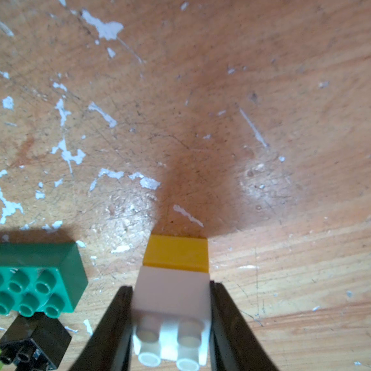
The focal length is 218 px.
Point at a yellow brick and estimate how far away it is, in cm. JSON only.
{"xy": [176, 253], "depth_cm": 10.7}
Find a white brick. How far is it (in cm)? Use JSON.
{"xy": [171, 299], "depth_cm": 8.5}
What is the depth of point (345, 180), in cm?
9.7
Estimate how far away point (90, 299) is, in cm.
14.6
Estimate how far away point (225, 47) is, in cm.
8.4
